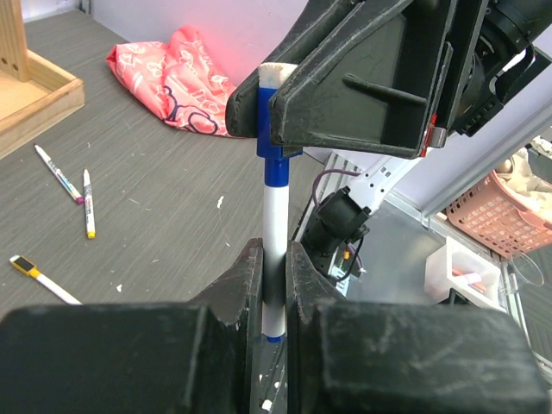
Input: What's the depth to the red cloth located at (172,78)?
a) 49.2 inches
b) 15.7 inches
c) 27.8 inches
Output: c
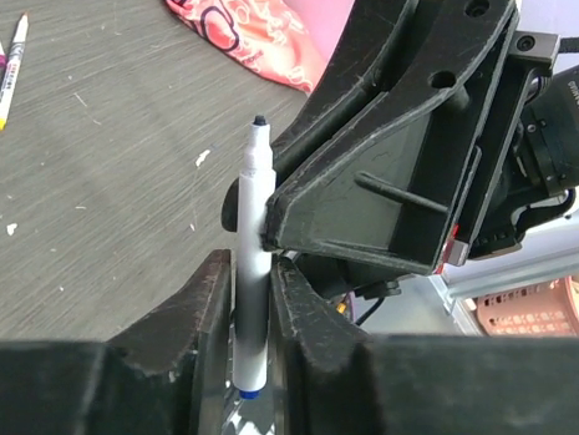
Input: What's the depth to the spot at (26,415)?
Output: 1.2 inches
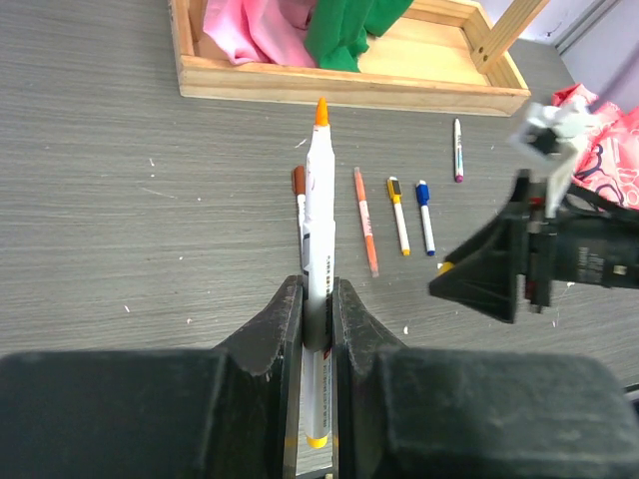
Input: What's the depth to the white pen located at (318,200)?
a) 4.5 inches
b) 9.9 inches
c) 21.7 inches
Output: a
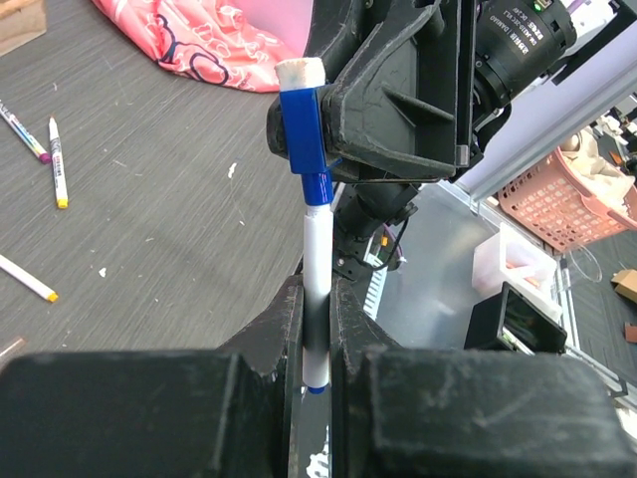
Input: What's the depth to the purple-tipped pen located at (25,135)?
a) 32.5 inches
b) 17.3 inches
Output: b
